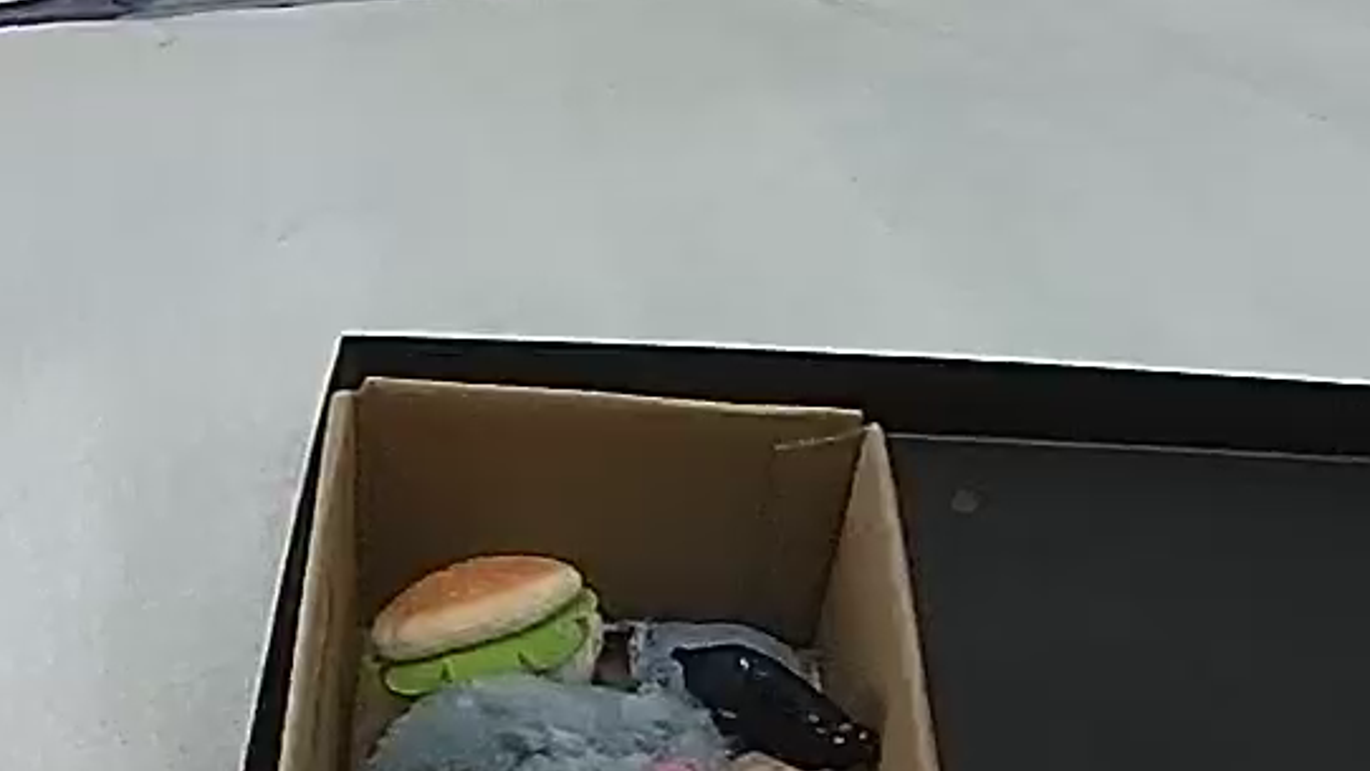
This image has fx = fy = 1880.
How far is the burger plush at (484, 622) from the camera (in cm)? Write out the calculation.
Real span ≈ 5.9 cm
Endpoints: (367, 645), (598, 601)
Apparent span = √((598 - 367)² + (645 - 601)²) = 235 px
Depth = focal length · real span / apparent span = 1880 · 5.9 / 235 = 47.2 cm
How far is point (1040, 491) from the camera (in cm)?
59.9
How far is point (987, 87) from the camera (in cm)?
80.1
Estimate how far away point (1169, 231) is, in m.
0.729
